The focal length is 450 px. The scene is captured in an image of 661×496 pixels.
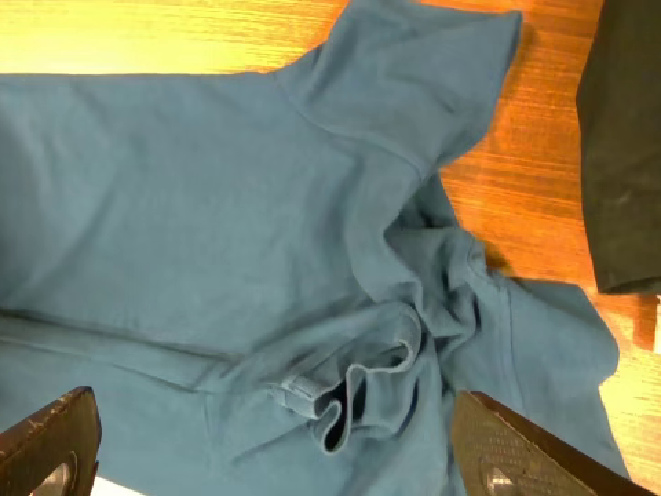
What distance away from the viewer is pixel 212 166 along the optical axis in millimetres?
372

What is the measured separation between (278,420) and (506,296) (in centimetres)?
18.4

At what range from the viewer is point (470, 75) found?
354mm

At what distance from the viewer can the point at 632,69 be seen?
0.298 metres

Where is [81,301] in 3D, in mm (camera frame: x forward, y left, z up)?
(370, 218, -47)

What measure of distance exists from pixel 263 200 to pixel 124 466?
0.826 ft

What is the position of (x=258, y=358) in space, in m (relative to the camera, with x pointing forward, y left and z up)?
(0.353, 0.058, -0.088)

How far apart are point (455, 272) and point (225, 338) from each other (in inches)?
7.36

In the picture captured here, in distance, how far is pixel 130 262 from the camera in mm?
370

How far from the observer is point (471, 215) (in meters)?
0.359

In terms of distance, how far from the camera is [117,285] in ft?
1.212

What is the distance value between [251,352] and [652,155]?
299 millimetres

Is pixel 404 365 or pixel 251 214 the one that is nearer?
pixel 404 365

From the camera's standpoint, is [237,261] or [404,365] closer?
[404,365]

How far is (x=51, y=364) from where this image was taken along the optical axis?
0.367 metres

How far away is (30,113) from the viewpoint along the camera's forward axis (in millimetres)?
385

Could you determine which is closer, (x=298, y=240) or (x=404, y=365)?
(x=404, y=365)

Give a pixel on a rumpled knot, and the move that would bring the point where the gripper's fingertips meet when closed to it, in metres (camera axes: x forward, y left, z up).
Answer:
(379,372), offset (0.219, -0.043, -0.051)
